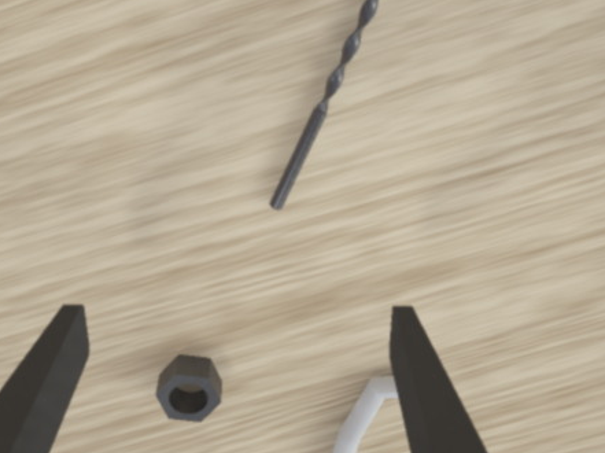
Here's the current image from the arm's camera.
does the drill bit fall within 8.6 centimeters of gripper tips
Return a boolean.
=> true
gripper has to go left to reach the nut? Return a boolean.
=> true
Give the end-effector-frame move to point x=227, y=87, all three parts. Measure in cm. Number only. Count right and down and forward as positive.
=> -0.3, -4.9, +2.8
